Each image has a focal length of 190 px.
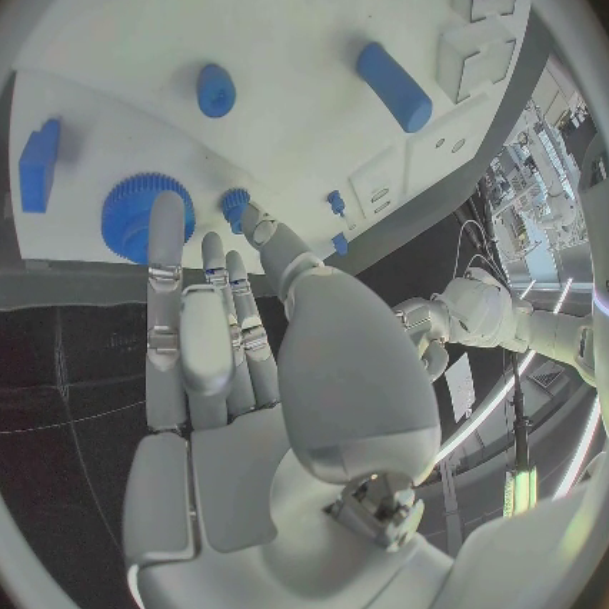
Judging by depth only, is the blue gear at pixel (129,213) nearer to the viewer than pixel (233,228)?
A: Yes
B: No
A
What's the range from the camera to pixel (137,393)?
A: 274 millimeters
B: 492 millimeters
B
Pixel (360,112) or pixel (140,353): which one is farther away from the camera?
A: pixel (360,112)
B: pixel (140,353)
B
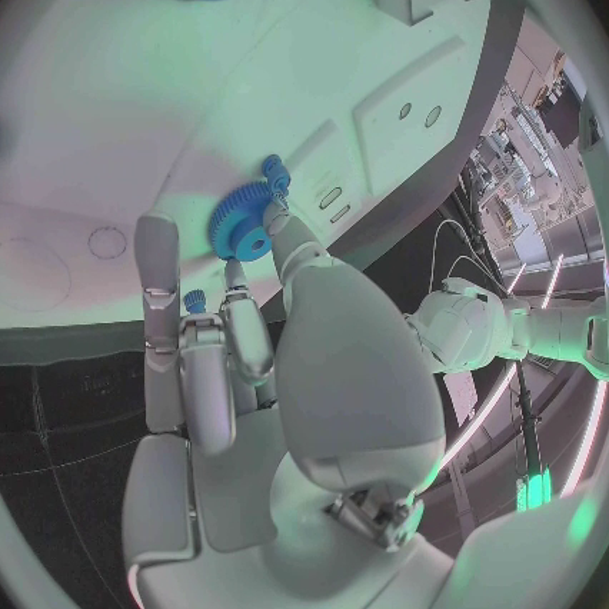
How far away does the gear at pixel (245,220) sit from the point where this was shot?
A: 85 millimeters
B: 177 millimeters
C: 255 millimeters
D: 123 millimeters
D
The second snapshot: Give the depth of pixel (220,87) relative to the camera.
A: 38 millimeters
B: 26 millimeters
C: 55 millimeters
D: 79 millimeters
C
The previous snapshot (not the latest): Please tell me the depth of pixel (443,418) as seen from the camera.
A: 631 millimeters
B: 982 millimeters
B
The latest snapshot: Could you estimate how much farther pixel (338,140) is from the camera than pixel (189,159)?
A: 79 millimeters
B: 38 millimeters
B
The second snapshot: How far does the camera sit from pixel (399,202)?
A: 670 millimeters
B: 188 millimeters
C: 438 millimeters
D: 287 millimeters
D
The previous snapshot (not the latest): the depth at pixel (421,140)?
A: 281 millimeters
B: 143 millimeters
B
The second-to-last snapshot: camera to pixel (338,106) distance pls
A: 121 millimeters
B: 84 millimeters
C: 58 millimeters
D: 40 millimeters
B
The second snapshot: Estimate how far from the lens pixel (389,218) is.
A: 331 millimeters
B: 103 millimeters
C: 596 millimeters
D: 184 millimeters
A
